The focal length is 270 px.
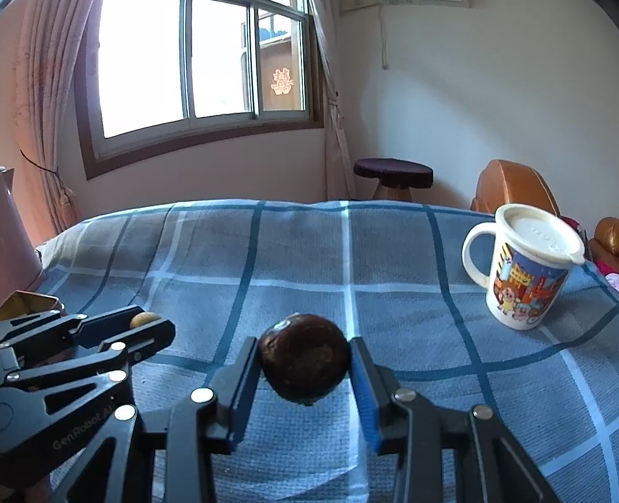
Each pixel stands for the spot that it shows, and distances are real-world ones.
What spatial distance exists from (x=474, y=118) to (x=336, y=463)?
2436 mm

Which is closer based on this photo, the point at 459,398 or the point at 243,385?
the point at 243,385

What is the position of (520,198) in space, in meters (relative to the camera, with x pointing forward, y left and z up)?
(0.837, -0.868, 0.243)

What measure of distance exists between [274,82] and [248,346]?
7.097 ft

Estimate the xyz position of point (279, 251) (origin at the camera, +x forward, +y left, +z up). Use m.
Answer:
(0.293, 0.033, 0.000)

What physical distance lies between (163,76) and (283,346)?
1570 mm

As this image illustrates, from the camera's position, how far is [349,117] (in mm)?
2319

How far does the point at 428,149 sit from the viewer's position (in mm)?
2070

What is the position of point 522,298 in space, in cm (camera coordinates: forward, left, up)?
(18.0, -19.2, -3.6)

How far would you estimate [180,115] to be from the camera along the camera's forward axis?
1.236 metres

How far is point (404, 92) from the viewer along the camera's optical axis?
194.5 cm

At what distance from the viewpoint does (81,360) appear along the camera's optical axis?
0.265 feet

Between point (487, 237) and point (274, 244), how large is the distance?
24.3 cm

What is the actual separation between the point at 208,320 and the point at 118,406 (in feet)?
0.511

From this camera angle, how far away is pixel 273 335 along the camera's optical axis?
10.9 cm

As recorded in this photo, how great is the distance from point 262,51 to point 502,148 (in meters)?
2.014

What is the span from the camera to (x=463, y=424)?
59 millimetres

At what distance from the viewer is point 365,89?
2112mm

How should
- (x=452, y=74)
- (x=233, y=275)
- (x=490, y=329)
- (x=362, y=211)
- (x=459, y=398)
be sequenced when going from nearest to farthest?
(x=459, y=398) → (x=490, y=329) → (x=233, y=275) → (x=362, y=211) → (x=452, y=74)

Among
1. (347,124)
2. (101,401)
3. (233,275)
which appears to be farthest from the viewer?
(347,124)

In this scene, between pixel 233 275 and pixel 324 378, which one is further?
pixel 233 275

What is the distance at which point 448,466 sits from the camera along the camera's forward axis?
0.106m

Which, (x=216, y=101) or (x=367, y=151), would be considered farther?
(x=367, y=151)
